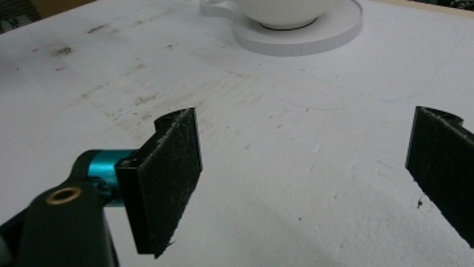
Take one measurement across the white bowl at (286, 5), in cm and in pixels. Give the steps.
Real span ≈ 10.3 cm
Opposite edges: (238, 5), (331, 5)
Apparent span = 331 − 238 = 93 px
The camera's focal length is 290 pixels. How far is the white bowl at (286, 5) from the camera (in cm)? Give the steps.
Depth = focal length × real span / apparent span = 290 × 10.3 / 93 = 32.1 cm
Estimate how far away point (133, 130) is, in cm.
25.5
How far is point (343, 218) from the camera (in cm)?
17.4
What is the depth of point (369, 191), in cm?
18.5
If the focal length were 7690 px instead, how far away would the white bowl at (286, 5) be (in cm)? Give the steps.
Depth = focal length × real span / apparent span = 7690 × 10.3 / 93 = 851.7 cm
